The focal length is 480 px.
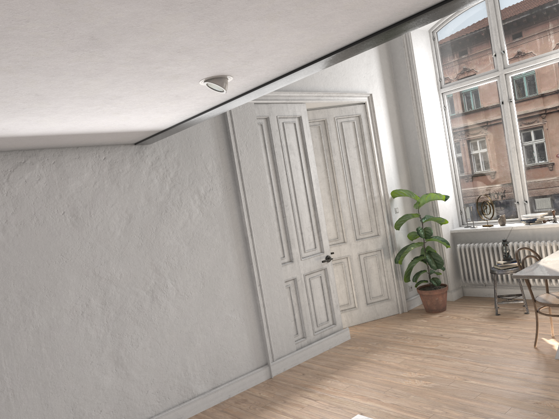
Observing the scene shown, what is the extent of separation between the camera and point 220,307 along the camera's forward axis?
15.2 feet

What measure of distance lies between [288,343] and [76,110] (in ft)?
11.0

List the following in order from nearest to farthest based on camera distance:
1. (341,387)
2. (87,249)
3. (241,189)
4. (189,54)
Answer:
1. (189,54)
2. (87,249)
3. (341,387)
4. (241,189)

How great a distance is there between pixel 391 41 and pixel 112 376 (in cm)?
547

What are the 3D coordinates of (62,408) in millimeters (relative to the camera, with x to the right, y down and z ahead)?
(-1637, 1474, 3653)

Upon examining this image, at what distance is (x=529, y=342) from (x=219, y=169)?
11.3 ft

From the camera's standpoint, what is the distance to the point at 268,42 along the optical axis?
6.84 ft

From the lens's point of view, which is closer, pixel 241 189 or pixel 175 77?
pixel 175 77

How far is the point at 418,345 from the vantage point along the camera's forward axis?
5.12 meters

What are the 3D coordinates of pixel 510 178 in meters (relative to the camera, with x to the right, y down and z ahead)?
(2.99, -0.46, 6.27)

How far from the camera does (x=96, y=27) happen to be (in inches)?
63.6

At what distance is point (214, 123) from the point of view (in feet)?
15.6

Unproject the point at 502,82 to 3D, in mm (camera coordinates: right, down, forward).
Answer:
(2819, -1664, 6120)

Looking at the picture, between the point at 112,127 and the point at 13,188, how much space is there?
3.07 ft

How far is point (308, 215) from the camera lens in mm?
5529

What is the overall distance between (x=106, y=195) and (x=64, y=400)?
1.61m

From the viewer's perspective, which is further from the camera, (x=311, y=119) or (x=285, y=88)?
(x=311, y=119)

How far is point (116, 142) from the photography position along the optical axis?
13.0ft

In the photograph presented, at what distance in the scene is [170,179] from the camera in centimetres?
439

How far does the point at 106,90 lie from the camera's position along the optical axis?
7.84 feet

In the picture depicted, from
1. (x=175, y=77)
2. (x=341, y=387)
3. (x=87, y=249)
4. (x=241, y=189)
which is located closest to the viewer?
(x=175, y=77)

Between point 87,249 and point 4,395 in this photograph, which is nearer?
point 4,395

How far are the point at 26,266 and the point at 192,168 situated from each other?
1.66 m
